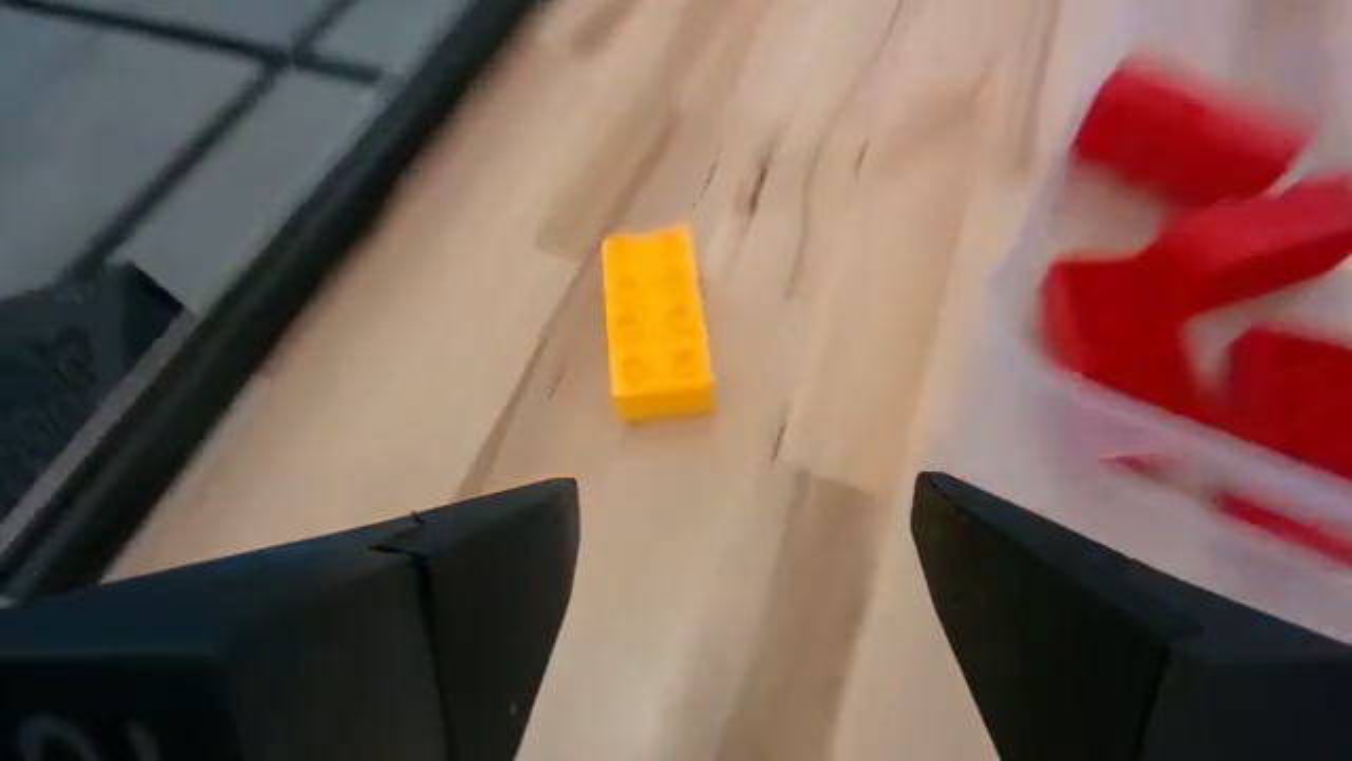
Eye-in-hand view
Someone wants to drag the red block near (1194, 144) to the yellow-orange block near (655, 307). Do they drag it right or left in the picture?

Left.

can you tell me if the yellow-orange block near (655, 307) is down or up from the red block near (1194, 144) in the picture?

Down.

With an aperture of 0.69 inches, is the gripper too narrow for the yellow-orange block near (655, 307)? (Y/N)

Y.

